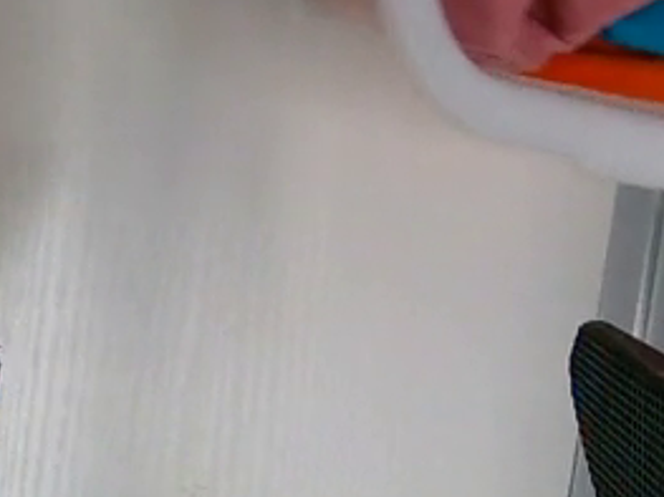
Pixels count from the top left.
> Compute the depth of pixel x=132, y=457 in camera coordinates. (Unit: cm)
Around 29.3 centimetres.
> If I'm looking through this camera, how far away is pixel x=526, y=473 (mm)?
Around 378 millimetres.
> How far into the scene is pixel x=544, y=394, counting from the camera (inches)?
Around 14.8 inches.
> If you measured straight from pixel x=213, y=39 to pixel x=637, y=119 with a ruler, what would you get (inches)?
Around 4.8 inches.
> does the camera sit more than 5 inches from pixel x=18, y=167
Yep.
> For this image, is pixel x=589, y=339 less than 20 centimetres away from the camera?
Yep.
